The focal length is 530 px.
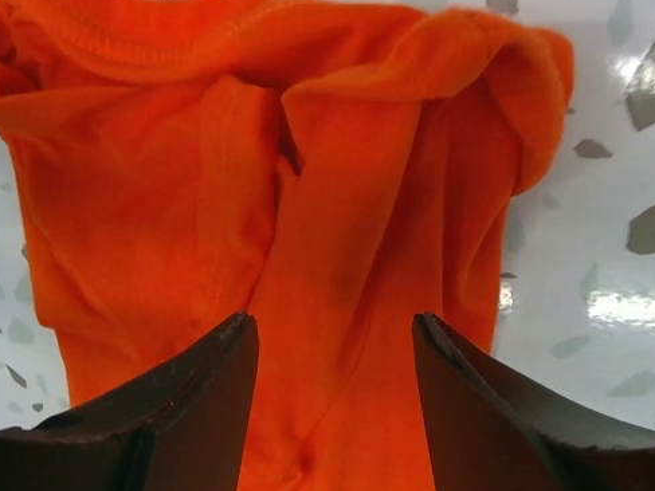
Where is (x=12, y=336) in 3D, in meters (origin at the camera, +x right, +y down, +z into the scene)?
(-0.185, 0.053, 0.310)

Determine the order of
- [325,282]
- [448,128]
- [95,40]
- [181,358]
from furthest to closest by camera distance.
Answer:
[95,40] > [325,282] > [448,128] > [181,358]

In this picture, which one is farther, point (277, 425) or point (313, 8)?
point (277, 425)

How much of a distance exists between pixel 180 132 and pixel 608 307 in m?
0.17

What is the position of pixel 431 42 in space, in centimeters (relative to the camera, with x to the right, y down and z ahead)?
(2.3, -4.5, 11.8)

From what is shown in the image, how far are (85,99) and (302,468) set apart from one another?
182 mm

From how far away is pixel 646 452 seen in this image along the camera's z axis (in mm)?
42

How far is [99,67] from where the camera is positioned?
218mm

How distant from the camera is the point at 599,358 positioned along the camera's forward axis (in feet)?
0.62

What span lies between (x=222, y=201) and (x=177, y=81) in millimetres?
50

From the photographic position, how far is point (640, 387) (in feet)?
0.61

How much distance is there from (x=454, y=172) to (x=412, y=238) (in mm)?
24

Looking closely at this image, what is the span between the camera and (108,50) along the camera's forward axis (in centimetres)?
21.8

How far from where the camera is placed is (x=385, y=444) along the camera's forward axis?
0.21 metres

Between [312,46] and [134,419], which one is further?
[312,46]

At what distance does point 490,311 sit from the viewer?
184 mm

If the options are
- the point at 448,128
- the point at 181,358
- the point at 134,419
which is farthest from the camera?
the point at 448,128

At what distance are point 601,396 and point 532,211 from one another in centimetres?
7.5

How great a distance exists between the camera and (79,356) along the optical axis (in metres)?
0.27

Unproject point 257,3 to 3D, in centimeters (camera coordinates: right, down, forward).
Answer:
(-2.6, -8.8, 19.4)

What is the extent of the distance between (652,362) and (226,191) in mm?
165

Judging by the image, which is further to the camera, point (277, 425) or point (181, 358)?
point (277, 425)

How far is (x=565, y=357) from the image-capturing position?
19.3cm
